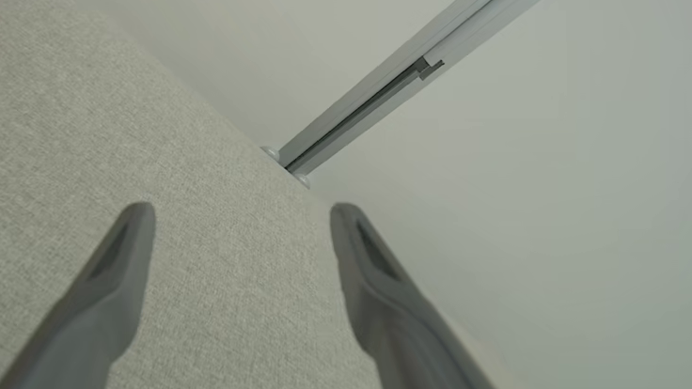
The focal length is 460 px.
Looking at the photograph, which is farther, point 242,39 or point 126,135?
point 242,39

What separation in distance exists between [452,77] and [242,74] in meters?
0.293

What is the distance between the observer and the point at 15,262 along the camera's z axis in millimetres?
161

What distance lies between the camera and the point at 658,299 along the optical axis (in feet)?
2.885

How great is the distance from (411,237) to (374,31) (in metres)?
0.355

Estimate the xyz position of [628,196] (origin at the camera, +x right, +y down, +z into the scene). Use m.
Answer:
(0.418, 0.003, 0.771)

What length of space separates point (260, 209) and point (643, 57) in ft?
1.913

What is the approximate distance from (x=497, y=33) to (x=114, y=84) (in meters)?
0.514

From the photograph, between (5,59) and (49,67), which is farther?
(49,67)

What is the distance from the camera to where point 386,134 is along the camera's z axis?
712 millimetres

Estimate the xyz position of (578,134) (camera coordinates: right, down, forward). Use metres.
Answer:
(0.324, -0.085, 0.717)

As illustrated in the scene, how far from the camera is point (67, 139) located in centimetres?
21.7

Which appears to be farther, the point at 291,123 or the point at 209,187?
the point at 291,123

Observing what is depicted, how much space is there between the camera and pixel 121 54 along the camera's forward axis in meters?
0.315

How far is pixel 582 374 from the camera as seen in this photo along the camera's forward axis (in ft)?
3.228

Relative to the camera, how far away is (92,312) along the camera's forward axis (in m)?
0.070

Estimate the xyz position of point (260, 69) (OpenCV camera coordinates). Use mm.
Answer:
(-120, -179, 641)

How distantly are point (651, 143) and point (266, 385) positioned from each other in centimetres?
69.8

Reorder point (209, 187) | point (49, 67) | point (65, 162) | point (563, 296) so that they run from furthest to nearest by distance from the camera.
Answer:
point (563, 296), point (209, 187), point (49, 67), point (65, 162)

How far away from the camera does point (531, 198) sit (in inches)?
30.43

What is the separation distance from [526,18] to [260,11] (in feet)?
1.113

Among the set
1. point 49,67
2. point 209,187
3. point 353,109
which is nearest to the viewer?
point 49,67

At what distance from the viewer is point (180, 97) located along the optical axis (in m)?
0.345
